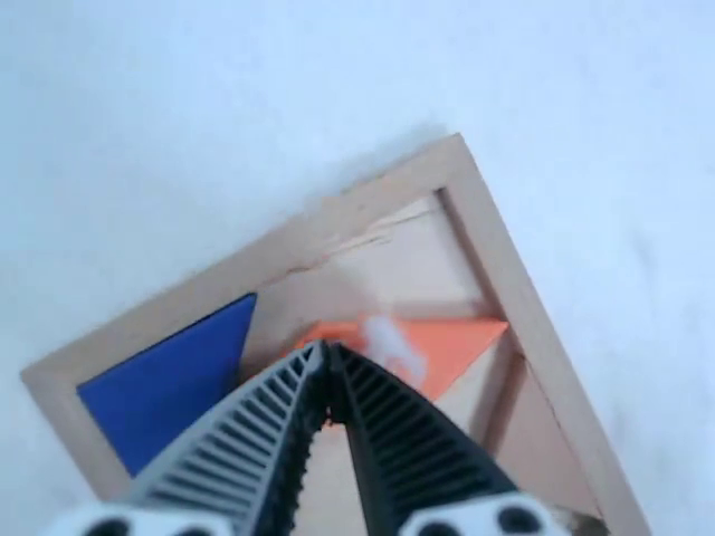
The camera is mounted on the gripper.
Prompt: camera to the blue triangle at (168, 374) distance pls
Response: Approx. 0.124 m

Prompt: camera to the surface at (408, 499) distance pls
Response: Approx. 0.081 m

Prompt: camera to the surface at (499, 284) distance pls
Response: Approx. 0.130 m

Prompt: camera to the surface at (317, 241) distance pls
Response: Approx. 0.128 m

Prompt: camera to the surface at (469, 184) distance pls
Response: Approx. 0.127 m

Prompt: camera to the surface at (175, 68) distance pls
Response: Approx. 0.122 m

